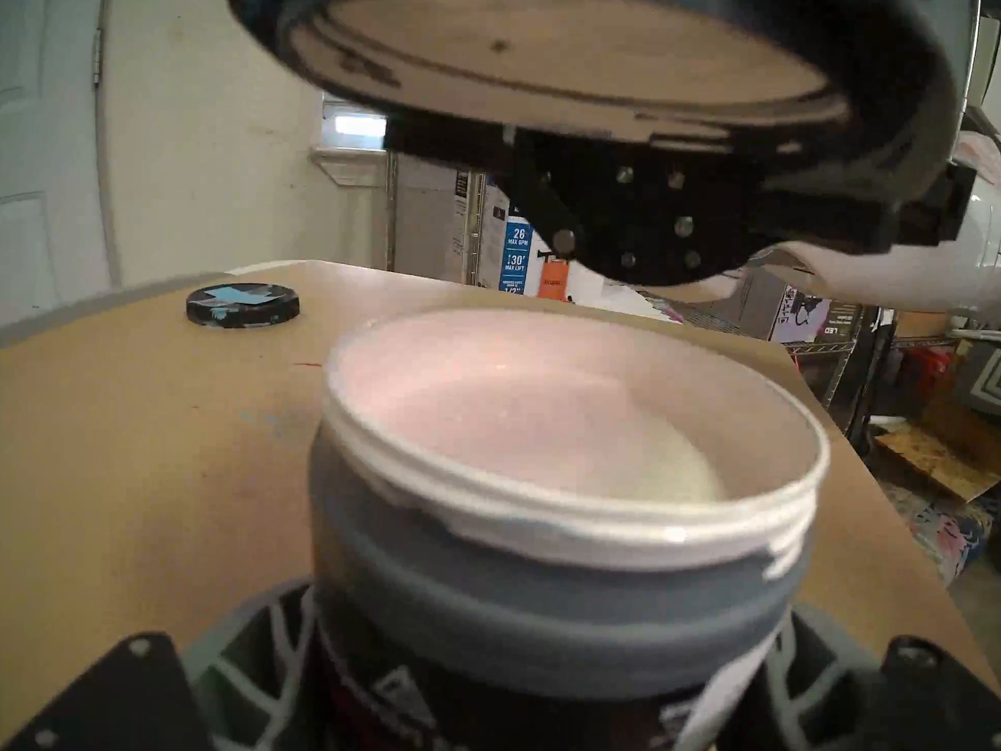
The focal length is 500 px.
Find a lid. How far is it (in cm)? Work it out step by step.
Location: (232, 305)
Edge pixels: (186, 307), (299, 302)
Apparent size = √((299 - 186)² + (307 - 302)²) = 113 px
Actual size ≈ 6.9 cm
Depth = focal length × actual size / apparent size = 500 × 6.9 / 113 = 30.5 cm
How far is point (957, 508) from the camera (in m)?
1.395
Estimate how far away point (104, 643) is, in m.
0.098
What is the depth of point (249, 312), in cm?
29.0
